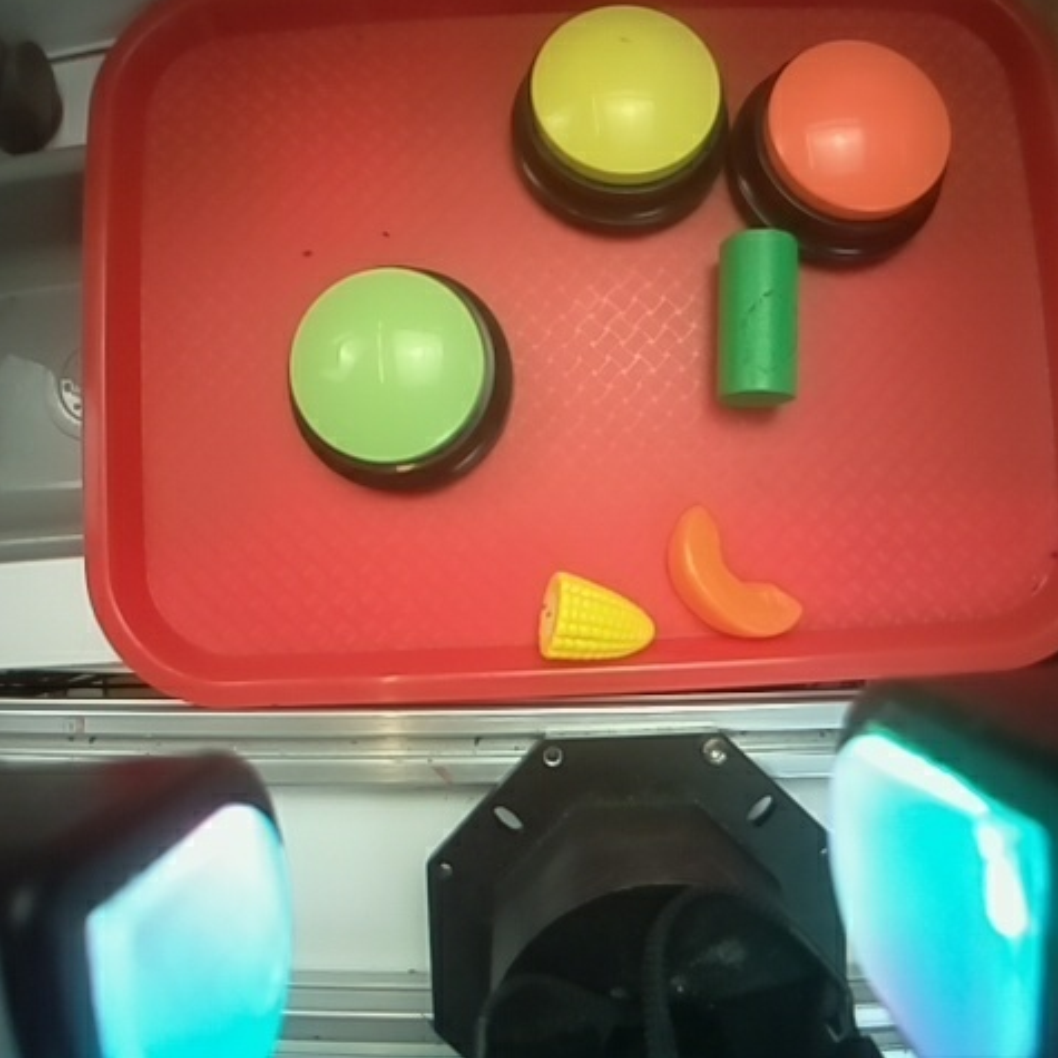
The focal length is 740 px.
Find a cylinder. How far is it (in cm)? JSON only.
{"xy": [756, 319], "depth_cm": 27.3}
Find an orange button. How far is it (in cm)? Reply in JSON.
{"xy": [854, 128], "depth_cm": 26.8}
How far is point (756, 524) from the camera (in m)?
0.302
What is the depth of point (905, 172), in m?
0.269
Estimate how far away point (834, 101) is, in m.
0.269
